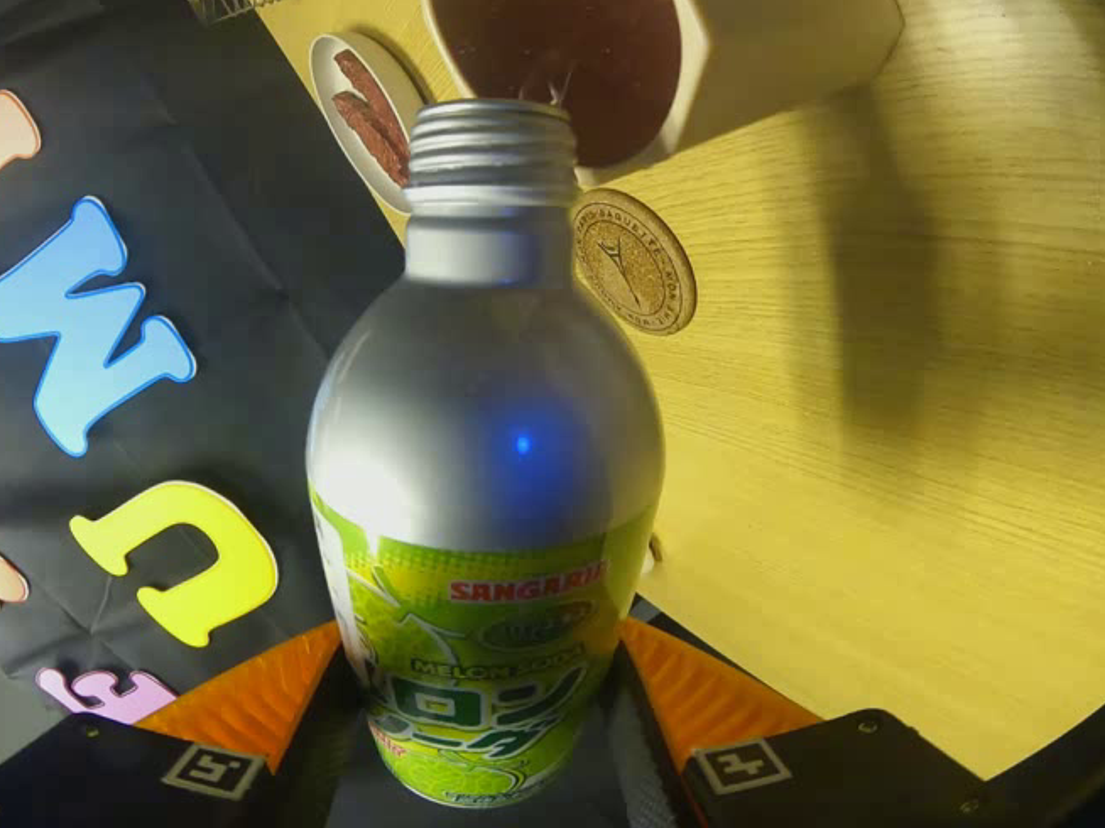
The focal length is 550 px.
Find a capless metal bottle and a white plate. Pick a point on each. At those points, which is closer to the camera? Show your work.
Capless metal bottle: at (484, 431), depth ≈ 7.7 cm
White plate: at (386, 68), depth ≈ 31.8 cm
Compare the depths: 7.7 < 31.8
Closer: capless metal bottle
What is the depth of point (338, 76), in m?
0.393
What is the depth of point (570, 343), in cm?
8.3
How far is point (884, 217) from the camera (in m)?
0.142
